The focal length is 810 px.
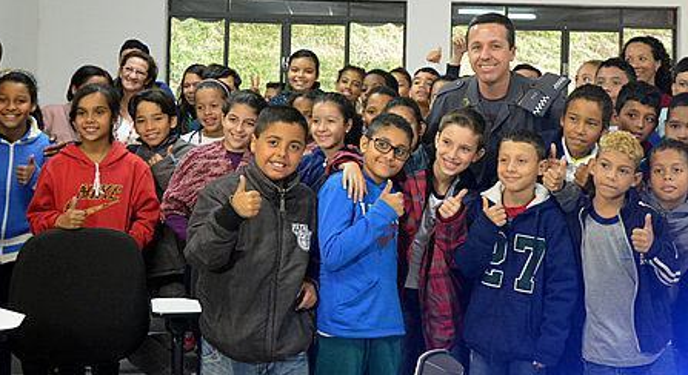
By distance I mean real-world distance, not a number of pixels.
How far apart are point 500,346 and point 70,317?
136cm

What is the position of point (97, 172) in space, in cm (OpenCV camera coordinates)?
(-94, -6, 321)

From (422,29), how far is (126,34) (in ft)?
9.25

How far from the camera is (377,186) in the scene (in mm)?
2692

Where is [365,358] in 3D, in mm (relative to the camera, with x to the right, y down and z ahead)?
(73, 551, 2639)

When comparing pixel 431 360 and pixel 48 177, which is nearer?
pixel 431 360

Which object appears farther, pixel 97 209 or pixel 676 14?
pixel 676 14

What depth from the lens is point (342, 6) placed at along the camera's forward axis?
312 inches

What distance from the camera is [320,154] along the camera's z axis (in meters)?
3.16

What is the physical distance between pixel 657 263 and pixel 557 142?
751 mm

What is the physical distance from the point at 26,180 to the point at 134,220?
52cm

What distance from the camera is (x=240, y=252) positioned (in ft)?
8.30

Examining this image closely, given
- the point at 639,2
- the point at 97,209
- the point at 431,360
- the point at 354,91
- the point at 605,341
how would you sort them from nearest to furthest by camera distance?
1. the point at 431,360
2. the point at 605,341
3. the point at 97,209
4. the point at 354,91
5. the point at 639,2

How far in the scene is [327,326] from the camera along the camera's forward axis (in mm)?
2586

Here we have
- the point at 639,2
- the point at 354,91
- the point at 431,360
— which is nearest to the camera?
the point at 431,360

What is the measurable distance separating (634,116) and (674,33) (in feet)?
17.5

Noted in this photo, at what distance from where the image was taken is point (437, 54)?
5.98 m

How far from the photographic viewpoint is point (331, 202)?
8.49ft

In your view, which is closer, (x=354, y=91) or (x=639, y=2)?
(x=354, y=91)

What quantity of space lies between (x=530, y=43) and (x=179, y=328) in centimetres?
617

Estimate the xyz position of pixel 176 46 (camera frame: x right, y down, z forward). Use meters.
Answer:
(-1.62, -1.38, 8.00)

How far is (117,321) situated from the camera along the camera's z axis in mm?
2696

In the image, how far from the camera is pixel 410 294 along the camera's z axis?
2.82 meters
